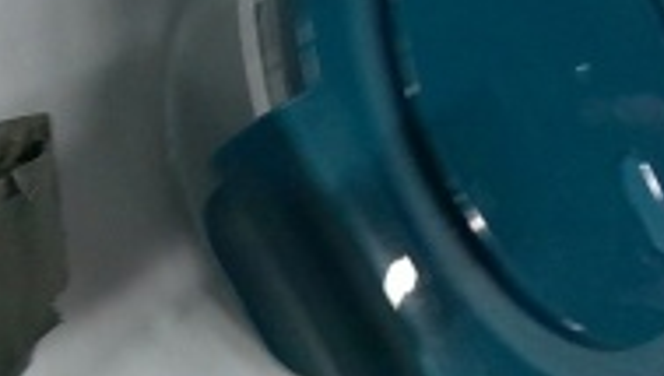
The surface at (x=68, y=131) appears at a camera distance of 6 inches.
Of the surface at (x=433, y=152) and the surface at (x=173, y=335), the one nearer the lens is the surface at (x=433, y=152).
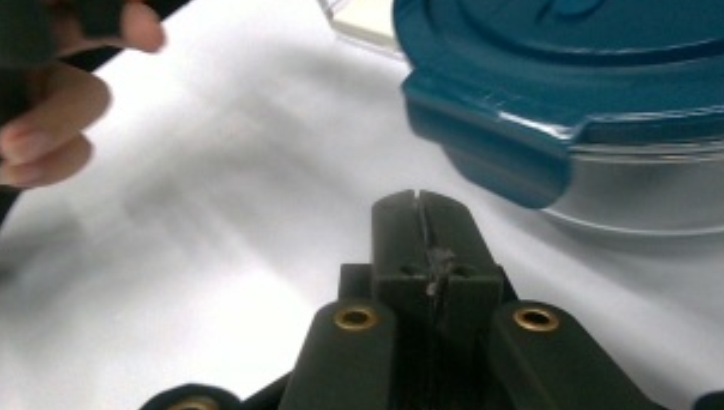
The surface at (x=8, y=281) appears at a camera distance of 12 inches.
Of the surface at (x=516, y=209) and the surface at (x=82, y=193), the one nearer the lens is the surface at (x=516, y=209).
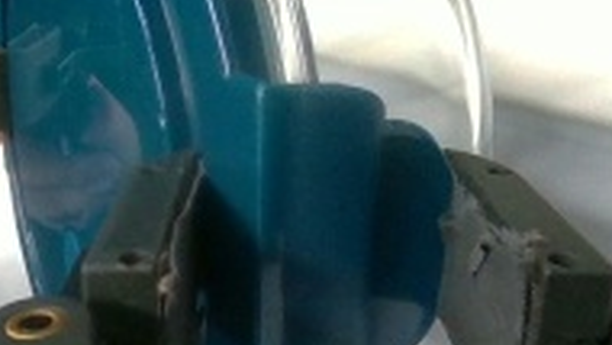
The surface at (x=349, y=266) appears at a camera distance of 4 inches.
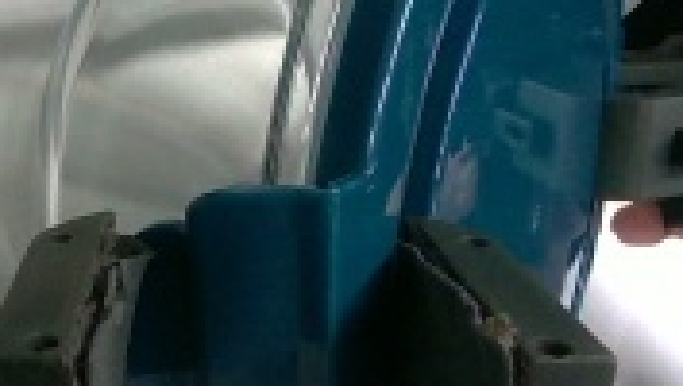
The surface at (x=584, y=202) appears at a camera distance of 8 inches.
